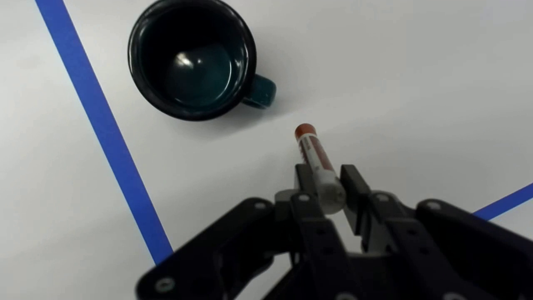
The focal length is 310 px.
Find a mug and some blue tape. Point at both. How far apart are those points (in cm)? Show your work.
Mug: at (191, 45), depth ~ 31.5 cm
Blue tape: at (130, 175), depth ~ 33.9 cm
Gap in the image plane ~ 15.5 cm
Depth gap = 33.9 - 31.5 = 2.4 cm
Straight-line distance = sqrt(gap in the image plane**2 + depth gap**2) = sqrt(15.5**2 + 2.4**2) = 15.7 cm
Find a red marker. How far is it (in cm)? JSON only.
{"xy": [330, 190], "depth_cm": 15.8}
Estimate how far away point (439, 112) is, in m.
0.42
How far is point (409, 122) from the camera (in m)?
0.41
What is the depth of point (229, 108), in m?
0.26
